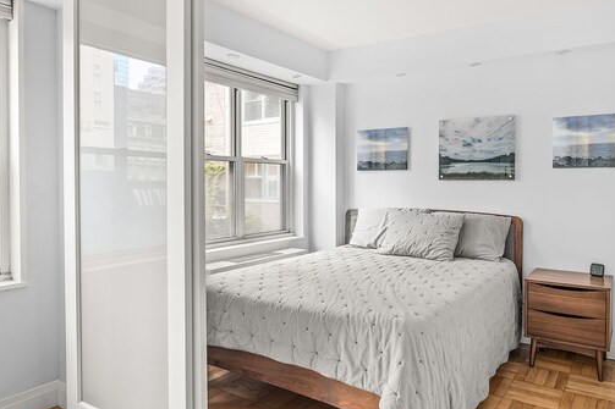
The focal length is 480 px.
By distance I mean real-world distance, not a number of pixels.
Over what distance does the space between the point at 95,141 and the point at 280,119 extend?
8.46 feet

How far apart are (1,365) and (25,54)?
167cm

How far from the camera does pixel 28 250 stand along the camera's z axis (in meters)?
2.71

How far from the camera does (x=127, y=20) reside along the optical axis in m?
2.20

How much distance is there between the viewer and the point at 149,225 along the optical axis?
2.16m

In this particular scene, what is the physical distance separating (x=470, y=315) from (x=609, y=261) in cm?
154

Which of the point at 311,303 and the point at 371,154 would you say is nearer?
the point at 311,303

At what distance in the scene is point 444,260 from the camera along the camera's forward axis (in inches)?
141

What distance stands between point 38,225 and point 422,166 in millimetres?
2997

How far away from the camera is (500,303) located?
3.15 meters

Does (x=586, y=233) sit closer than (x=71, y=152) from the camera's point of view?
No

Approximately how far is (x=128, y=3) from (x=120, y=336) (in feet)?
5.09

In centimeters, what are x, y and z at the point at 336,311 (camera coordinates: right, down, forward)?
(14, 52, 234)

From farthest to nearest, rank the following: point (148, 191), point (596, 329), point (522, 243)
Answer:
point (522, 243)
point (596, 329)
point (148, 191)

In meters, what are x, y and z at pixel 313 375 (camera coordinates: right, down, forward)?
(0.03, 0.84, 2.38)

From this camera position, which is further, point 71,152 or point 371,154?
point 371,154

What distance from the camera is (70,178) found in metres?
2.46

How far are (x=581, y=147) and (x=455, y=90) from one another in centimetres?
111

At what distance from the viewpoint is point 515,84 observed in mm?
3752

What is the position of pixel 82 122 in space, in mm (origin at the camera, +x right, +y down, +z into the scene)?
(-1116, -408, 2413)

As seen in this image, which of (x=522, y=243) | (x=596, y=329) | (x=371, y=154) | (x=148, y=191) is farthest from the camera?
(x=371, y=154)

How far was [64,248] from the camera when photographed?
2.68 meters

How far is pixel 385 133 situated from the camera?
4.45 m
